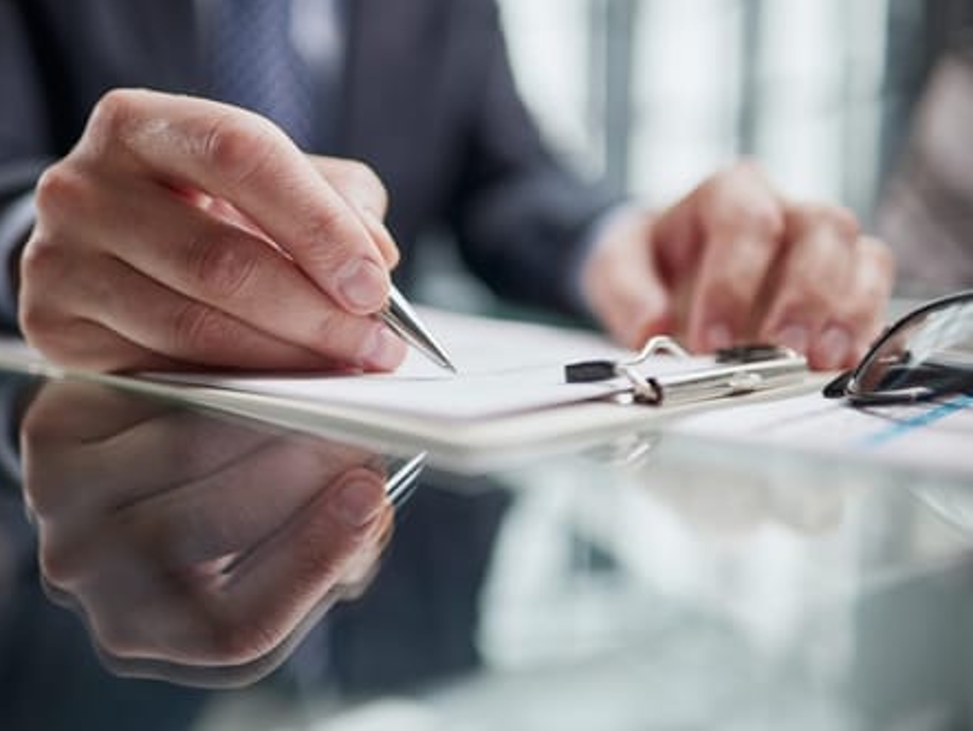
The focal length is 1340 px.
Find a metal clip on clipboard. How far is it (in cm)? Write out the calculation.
Location: (698, 379)
Edges: (564, 377), (806, 368)
Size in pixels = sqrt((806 - 564)**2 + (377 - 368)**2) = 242 px
Actual size ~ 7.4 cm
Distance from the camera = focal length * actual size / size in pixels = 1340 * 7.4 / 242 = 41.0 cm
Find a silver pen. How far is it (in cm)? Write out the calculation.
Location: (412, 329)
Edges: (388, 296), (456, 373)
Size in pixels = sqrt((456 - 388)**2 + (373 - 296)**2) = 103 px
Actual size ~ 3.3 cm
Distance from the camera = focal length * actual size / size in pixels = 1340 * 3.3 / 103 = 42.9 cm
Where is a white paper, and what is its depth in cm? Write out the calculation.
Location: (478, 382)
Edges: (152, 377), (707, 359)
Size in pixels = sqrt((707 - 152)**2 + (377 - 359)**2) = 555 px
Actual size ~ 17.1 cm
Distance from the camera = focal length * actual size / size in pixels = 1340 * 17.1 / 555 = 41.3 cm
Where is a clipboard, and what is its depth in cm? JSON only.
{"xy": [461, 406], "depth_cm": 35.7}
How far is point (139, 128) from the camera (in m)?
0.43
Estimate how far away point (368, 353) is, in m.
0.43
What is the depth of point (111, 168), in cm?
44.7
